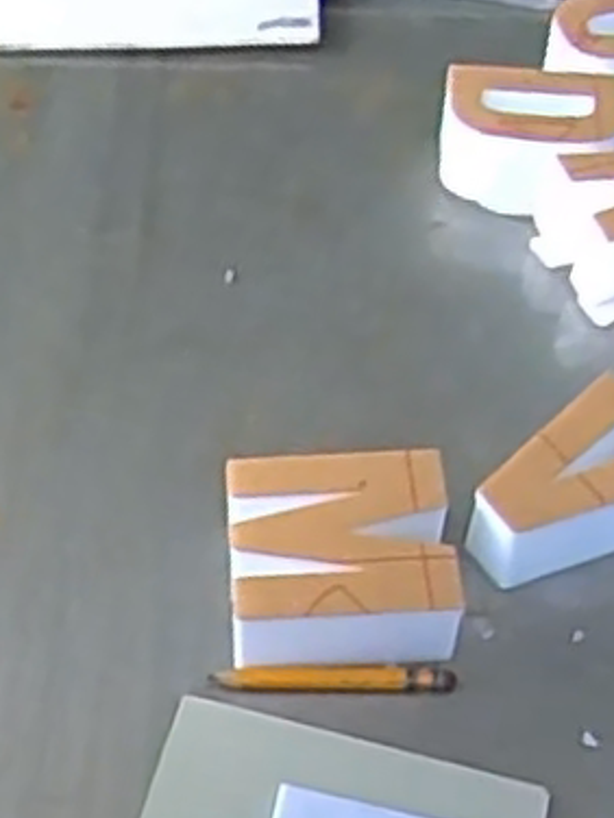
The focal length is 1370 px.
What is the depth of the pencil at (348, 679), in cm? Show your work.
Edges: (210, 679), (456, 679)
True size across the line of sight: about 9.3 cm
Apparent size = 456 - 210 = 246 px
Depth = focal length * true size / apparent size = 1370 * 9.3 / 246 = 51.8 cm
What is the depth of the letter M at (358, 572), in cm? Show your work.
Edges: (227, 556), (457, 556)
True size across the line of sight: about 8.8 cm
Apparent size = 457 - 227 = 230 px
Depth = focal length * true size / apparent size = 1370 * 8.8 / 230 = 52.4 cm
